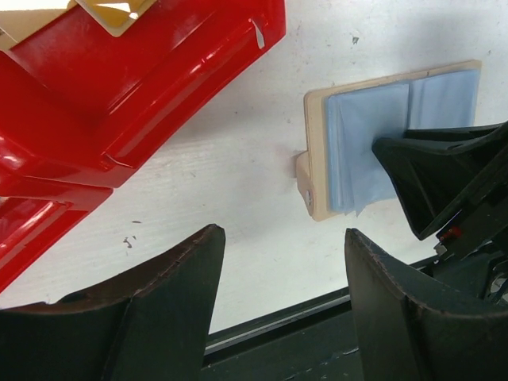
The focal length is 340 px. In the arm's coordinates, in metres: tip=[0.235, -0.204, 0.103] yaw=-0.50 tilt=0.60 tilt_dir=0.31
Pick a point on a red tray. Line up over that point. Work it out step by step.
Red tray: at (75, 103)
Spot straight below the gripper: (225, 160)
Error right in the picture ≈ -0.076 m
Error up in the picture ≈ 0.045 m
Picture right, in the arm's axes = (cos(yaw), sin(yaw)) = (cos(-0.50), sin(-0.50)) = (0.878, -0.479)
Picture up, in the arm's axes = (-sin(yaw), cos(yaw)) = (0.479, 0.878)
Move = error right * picture right + error up * picture up = -0.076 * (0.878, -0.479) + 0.045 * (0.479, 0.878) = (-0.045, 0.076) m
Goal = tip + move = (0.235, -0.204) + (-0.045, 0.076) = (0.190, -0.128) m
Length of the move = sqrt((-0.045)^2 + 0.076^2) = 0.088 m
Already lined up (within 0.02 m)? 0.088 >= 0.02, so no
